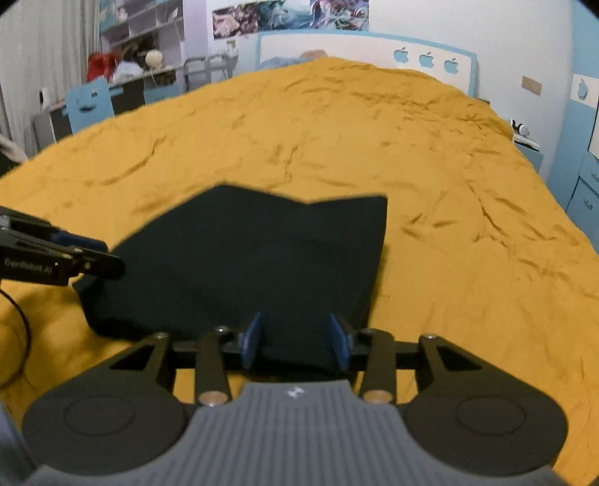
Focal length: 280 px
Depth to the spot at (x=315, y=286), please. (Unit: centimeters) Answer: 19 centimeters
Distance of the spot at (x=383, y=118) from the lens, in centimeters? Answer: 80 centimeters
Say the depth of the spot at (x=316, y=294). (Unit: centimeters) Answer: 19 centimeters
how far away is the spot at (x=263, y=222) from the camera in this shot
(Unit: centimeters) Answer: 27 centimeters
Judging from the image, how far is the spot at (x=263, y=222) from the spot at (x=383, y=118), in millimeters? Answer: 741 millimeters
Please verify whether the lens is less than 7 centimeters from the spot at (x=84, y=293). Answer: no
